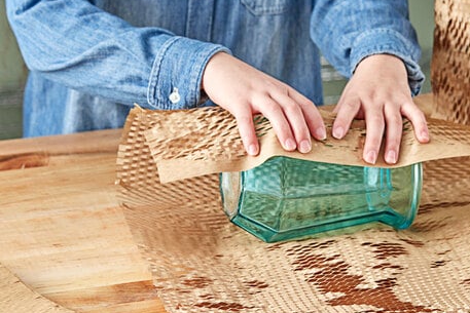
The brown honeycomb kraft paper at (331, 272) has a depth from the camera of 1.3 m.
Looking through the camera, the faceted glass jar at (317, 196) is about 1.3 m away.
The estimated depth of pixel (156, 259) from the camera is 1.3 m.
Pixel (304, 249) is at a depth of 1.3 m.
